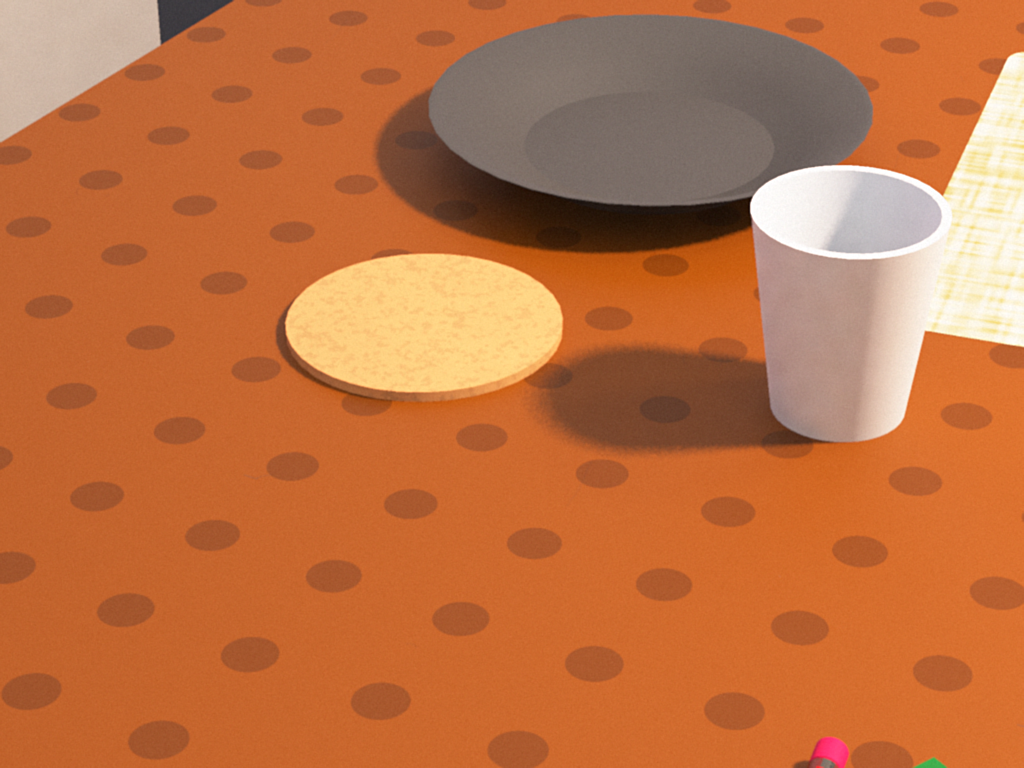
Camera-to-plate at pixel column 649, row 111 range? 1133 mm
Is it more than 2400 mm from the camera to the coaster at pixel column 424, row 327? no
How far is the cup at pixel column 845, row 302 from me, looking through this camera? 877 mm
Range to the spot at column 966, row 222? 1053 mm
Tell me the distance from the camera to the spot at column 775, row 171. 1077 mm
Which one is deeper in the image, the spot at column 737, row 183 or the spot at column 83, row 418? the spot at column 737, row 183
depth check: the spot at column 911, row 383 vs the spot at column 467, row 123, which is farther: the spot at column 467, row 123
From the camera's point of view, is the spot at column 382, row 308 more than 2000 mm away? no
